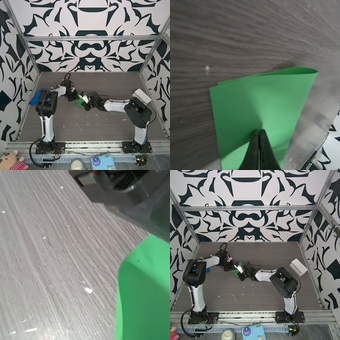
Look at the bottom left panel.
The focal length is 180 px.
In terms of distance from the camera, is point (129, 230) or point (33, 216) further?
point (33, 216)

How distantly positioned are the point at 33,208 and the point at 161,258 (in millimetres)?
148

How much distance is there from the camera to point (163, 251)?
14.4cm

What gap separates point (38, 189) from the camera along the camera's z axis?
0.226m

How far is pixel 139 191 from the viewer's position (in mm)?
80

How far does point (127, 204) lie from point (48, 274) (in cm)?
11.8

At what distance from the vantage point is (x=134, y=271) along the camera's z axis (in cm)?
14.9

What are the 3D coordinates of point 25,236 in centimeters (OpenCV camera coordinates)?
(-5.9, -1.9, 21.0)

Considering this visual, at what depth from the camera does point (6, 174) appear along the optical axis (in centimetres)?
25.6

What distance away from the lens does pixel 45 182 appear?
0.226 meters

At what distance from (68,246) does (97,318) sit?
0.226 ft

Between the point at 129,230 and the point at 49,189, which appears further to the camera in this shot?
the point at 49,189

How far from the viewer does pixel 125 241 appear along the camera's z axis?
6.41 inches

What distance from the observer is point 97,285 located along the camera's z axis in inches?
6.32

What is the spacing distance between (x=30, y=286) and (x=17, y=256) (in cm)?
3.6

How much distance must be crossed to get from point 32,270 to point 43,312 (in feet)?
0.133

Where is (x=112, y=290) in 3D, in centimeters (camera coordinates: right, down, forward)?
(2.4, 2.8, 15.4)

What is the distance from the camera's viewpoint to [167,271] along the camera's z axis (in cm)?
13.8

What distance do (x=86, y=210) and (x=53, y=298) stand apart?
85 millimetres

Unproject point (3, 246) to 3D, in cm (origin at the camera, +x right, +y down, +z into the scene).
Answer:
(-8.1, -0.9, 21.6)
